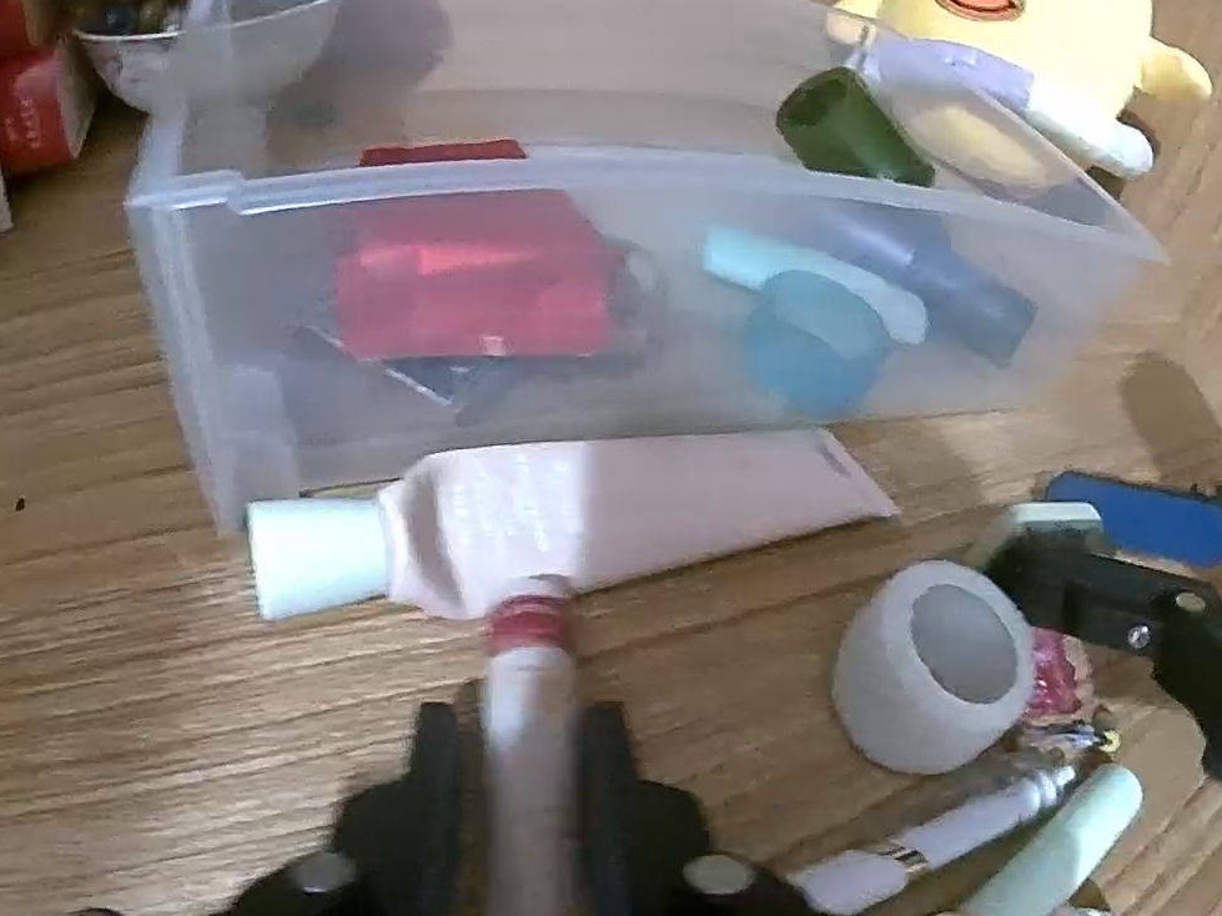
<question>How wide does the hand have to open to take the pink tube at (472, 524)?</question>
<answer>1.2 inches</answer>
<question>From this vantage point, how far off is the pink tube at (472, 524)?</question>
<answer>It's 5.7 inches away.</answer>
